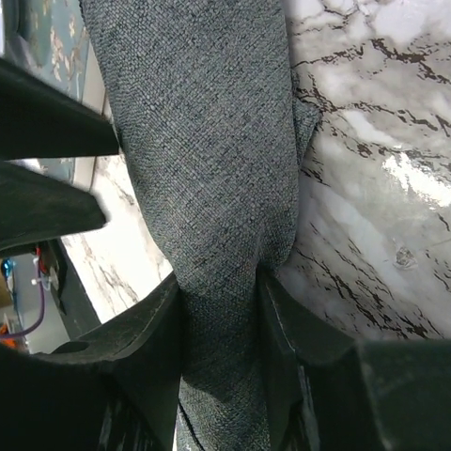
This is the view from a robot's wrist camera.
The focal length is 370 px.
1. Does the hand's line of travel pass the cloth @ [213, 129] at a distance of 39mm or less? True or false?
False.
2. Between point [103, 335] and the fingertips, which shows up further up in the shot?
The fingertips.
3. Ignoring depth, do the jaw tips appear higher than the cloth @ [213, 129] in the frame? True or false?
False.
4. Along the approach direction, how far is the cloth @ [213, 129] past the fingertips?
Approx. 1cm.
